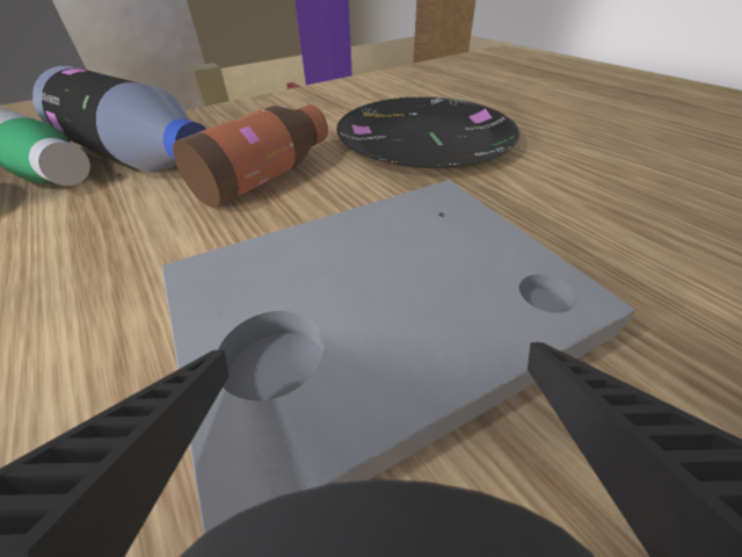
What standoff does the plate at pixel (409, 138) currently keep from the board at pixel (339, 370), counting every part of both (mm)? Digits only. 31
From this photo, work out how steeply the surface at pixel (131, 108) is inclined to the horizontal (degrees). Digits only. 41
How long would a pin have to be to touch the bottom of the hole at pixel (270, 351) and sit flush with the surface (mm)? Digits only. 16
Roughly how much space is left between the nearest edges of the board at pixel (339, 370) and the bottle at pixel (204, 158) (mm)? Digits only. 56
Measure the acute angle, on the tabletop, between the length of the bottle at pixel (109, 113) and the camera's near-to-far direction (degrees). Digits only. 56
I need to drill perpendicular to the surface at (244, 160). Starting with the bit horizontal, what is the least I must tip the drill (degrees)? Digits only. 18
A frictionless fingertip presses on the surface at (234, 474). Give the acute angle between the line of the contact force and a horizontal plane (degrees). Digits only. 90
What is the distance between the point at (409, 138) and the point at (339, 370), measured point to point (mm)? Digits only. 252
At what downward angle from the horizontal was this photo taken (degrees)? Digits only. 43
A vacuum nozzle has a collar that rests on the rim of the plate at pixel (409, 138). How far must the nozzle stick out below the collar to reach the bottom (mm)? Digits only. 8
